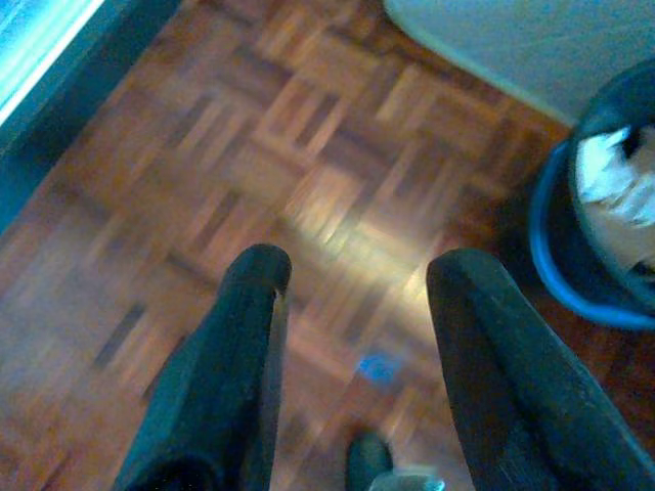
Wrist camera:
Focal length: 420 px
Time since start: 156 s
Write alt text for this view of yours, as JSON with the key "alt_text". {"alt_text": "Blurry wrist-camera view of dark gripper fingers above a brown parquet floor, with a round bin at the right edge"}
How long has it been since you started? 156 seconds
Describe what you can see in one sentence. Two dark gripper fingers reach over a blurry wooden parquet floor with a small blue patch on it, and a round container holding crumpled white material stands at the right.
Please tell me the depth of point 133,265 as seen from the camera. 712 mm
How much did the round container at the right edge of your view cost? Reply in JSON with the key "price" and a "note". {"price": null, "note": "The photo doesn't show what the container cost, so I can't tell."}
